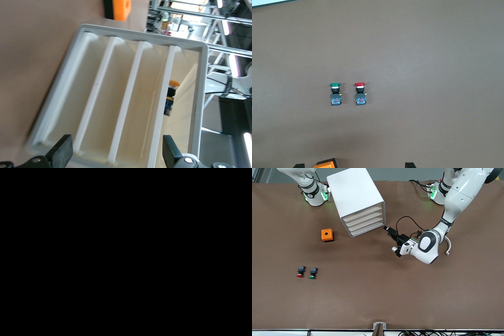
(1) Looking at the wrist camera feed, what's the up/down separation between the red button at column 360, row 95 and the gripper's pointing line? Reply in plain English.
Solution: In the gripper's frame, the red button at column 360, row 95's up/down displacement from the approach line is 4.0 centimeters up.
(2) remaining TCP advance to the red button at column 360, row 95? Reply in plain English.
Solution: Along the gripper's pointing direction, the red button at column 360, row 95 lies ahead of the fingertips by 44.4 centimeters.
